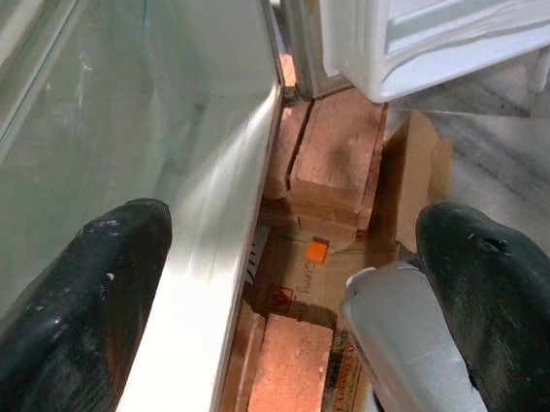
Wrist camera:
pixel (265, 241) distance to camera:
66.6 cm.
camera depth of pixel (410, 7):
32.6 cm.
pixel (369, 332) z-depth:
24.7 cm.
farther target (pixel (175, 175), pixel (218, 369)):
Pixel (175, 175).
depth of pixel (223, 243):
41.6 cm.
pixel (212, 307) camera range:
38.7 cm.
estimated 3D distance, pixel (218, 369) to pixel (223, 243):
12.3 cm.
pixel (410, 7) / pixel (212, 307) distance:
32.7 cm.
